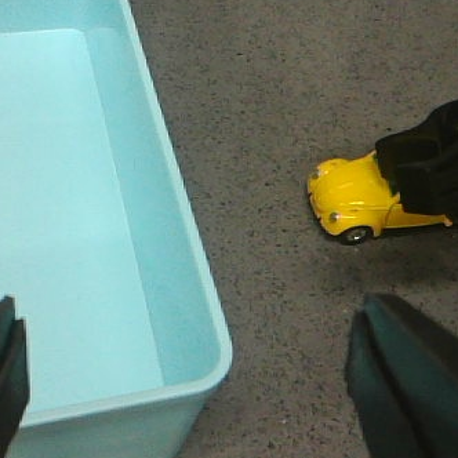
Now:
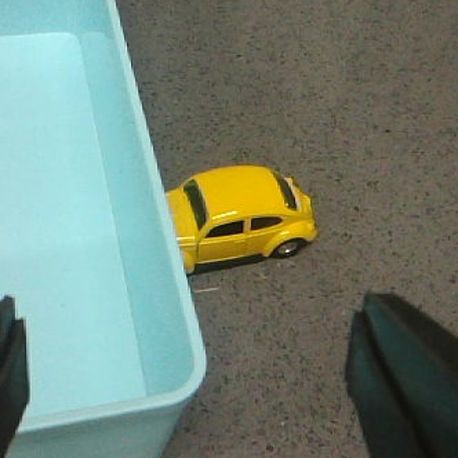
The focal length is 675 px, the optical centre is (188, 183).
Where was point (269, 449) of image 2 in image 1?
[271, 446]
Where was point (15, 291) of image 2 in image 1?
[16, 291]
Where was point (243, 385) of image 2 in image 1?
[244, 383]
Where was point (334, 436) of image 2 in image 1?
[335, 434]
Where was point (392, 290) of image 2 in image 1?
[393, 288]
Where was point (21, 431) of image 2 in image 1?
[30, 424]
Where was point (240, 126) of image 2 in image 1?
[242, 124]
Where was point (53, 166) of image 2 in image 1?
[55, 164]
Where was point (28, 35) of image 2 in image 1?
[30, 33]
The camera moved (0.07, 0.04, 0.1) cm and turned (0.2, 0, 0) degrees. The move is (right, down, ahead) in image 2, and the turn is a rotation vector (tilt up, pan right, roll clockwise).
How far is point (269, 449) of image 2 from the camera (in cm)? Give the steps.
In image 1: (271, 446)
Lens distortion: small
Corrected for the turn = (271, 446) rotated by (-0.2, 0, 0) degrees = (271, 449)
Shift in x = 271 - 269 = 2 px, too small to triangulate
Estimated depth ≈ 30.2 cm
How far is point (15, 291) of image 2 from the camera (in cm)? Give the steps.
In image 1: (16, 291)
Lens distortion: small
Corrected for the turn = (16, 291) rotated by (-0.2, 0, 0) degrees = (16, 293)
Shift in y = 293 - 291 = 2 px, too small to triangulate
Estimated depth ≈ 33.9 cm
